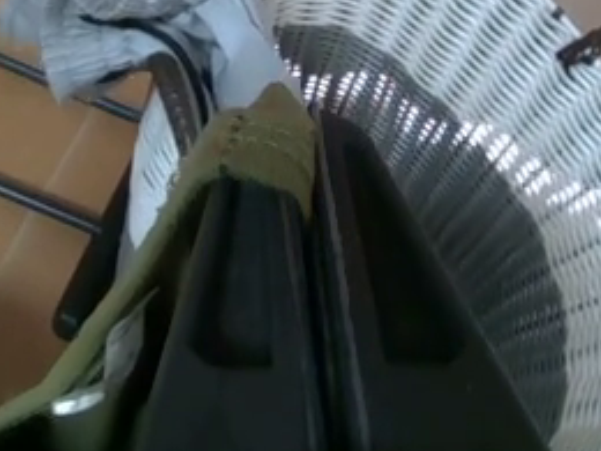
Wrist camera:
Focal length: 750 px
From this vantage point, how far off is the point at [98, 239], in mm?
701mm

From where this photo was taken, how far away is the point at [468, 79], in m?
0.612m

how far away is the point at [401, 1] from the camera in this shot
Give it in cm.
61.7cm

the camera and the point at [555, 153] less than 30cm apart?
No

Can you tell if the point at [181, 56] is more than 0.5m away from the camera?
No

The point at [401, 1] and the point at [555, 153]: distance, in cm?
17.6cm

